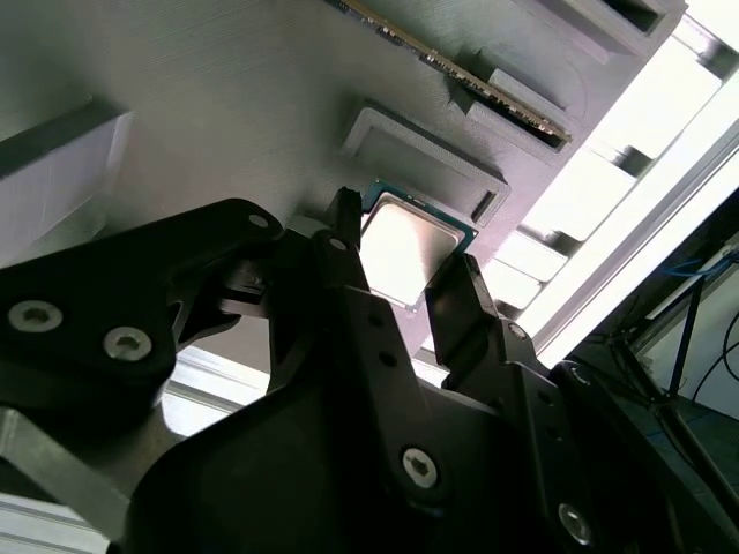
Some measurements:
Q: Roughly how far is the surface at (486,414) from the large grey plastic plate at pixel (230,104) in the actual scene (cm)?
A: 12.6 centimeters
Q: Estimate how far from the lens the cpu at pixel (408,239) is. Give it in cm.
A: 14.4 centimeters
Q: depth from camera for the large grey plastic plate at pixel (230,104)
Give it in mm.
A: 152 millimeters
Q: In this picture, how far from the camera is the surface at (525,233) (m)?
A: 0.188 meters
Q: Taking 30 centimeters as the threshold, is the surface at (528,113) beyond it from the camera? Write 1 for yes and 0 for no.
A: 0
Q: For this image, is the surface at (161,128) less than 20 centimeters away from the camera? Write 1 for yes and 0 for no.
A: 1
